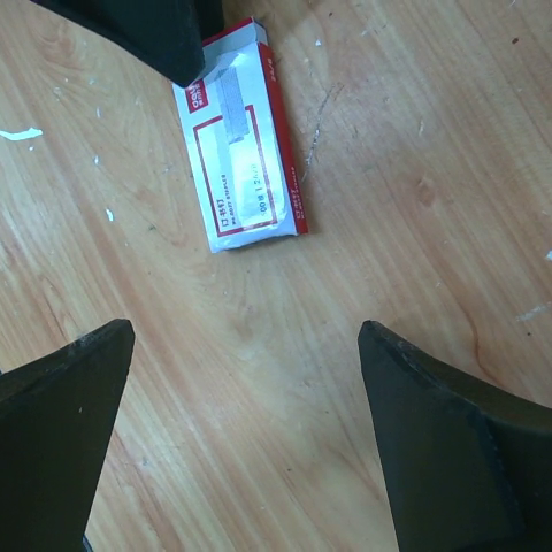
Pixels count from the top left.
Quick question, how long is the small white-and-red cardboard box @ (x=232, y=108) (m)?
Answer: 0.074 m, roughly.
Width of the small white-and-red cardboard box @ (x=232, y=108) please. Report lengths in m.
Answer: 0.039 m or so.
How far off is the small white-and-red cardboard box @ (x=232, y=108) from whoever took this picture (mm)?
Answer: The camera is 160 mm from the small white-and-red cardboard box @ (x=232, y=108).
